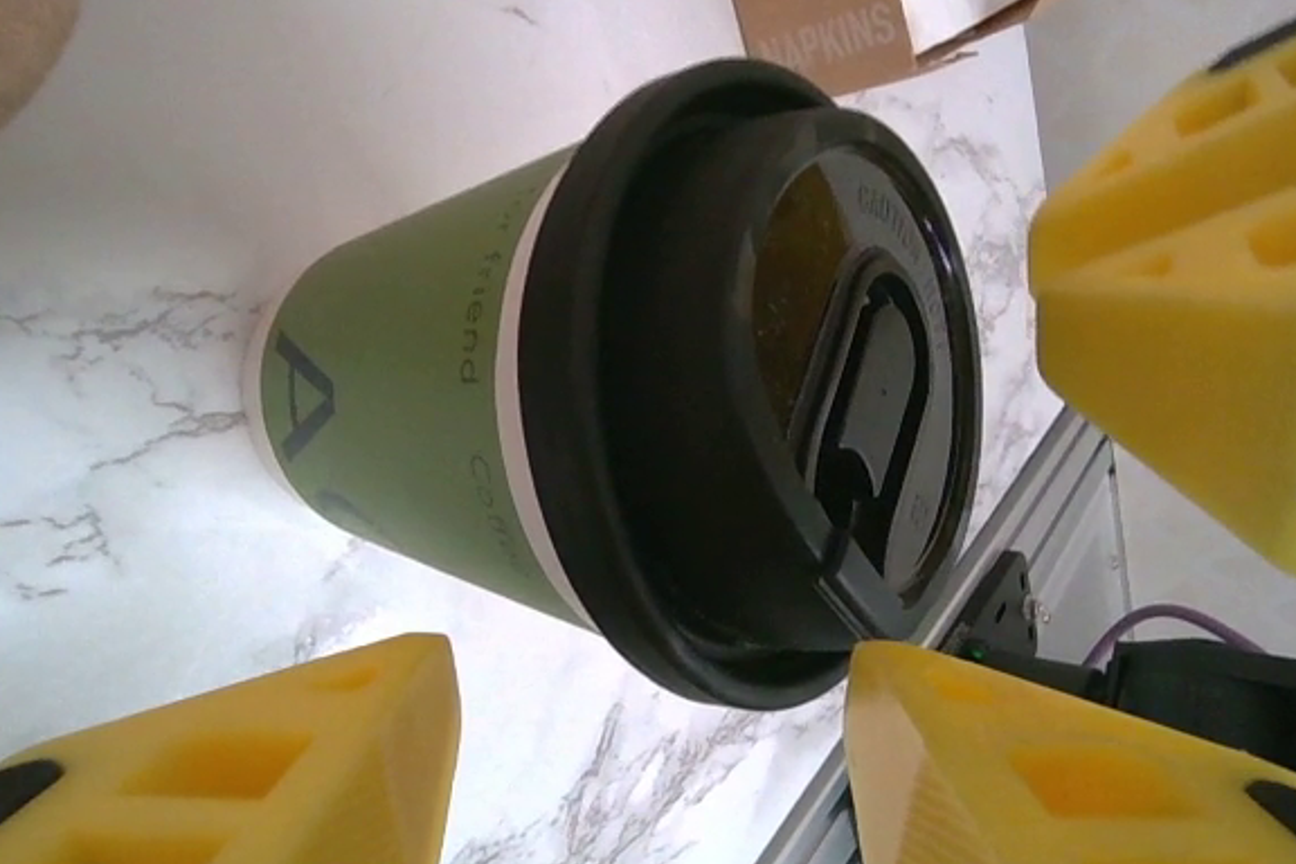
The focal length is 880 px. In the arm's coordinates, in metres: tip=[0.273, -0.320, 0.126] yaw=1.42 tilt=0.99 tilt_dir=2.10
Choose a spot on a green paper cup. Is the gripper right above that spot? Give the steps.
Green paper cup: at (415, 435)
Spot straight below the gripper: (618, 673)
Gap right in the image ≈ -0.004 m
Gap up in the image ≈ 0.027 m
Image right, in the arm's axes = (cos(yaw), sin(yaw)) = (cos(1.42), sin(1.42)) = (0.150, 0.989)
Image up, in the arm's axes = (-sin(yaw), cos(yaw)) = (-0.989, 0.150)
Move = gap right × image right + gap up × image up = -0.004 × (0.150, 0.989) + 0.027 × (-0.989, 0.150) = (-0.027, 0.000) m
Goal = tip + move = (0.273, -0.320) + (-0.027, 0.000) = (0.246, -0.320) m
Length of the move = √((-0.027)² + 0.000²) = 0.027 m
Lined up (within 0.02 m)? 0.027 ≥ 0.02, so no
